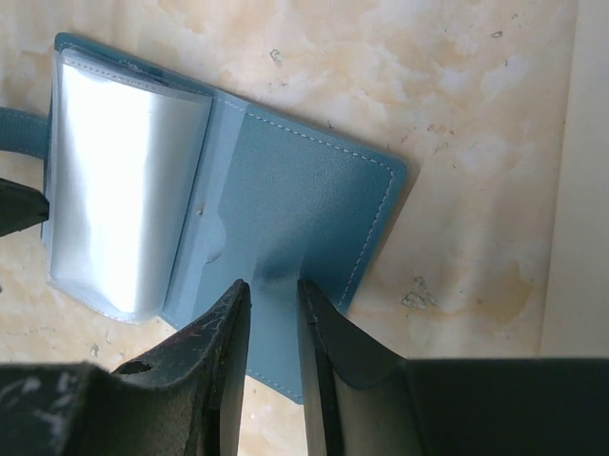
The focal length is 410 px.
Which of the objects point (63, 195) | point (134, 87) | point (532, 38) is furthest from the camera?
point (63, 195)

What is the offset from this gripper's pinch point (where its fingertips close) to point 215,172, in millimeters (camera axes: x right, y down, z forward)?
(-24, -43, 9)

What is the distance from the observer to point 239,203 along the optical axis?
0.156m

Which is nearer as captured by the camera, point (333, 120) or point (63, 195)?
point (333, 120)

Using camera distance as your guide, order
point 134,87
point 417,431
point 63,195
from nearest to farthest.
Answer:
1. point 417,431
2. point 134,87
3. point 63,195

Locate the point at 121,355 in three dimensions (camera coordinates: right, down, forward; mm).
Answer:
(-95, 66, 207)

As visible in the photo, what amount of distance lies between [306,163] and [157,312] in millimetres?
95

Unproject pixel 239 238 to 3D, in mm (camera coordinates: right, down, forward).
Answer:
(-26, 4, 159)

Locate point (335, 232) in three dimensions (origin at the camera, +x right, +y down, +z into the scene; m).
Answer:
(0.011, 0.001, 0.145)

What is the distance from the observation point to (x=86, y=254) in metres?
0.164

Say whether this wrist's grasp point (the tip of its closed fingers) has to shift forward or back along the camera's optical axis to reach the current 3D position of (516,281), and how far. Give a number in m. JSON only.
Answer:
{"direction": "back", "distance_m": 0.021}

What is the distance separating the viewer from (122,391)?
0.129 ft

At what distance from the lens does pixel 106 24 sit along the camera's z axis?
167 millimetres

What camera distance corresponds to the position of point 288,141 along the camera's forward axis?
0.474 feet

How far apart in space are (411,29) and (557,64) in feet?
0.133

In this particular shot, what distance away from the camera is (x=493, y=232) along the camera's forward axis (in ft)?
0.417

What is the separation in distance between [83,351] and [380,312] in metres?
0.169

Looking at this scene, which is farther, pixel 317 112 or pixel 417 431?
pixel 317 112

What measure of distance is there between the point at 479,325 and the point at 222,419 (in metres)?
0.089

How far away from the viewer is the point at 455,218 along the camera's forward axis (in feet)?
0.429

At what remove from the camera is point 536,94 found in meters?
0.116

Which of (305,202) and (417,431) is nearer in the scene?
(417,431)

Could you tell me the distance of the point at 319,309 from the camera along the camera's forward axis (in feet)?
0.367

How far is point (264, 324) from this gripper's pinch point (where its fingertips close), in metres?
0.024

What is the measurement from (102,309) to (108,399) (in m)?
0.152

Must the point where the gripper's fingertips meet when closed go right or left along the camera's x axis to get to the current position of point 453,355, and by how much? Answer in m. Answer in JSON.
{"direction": "right", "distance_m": 0.061}
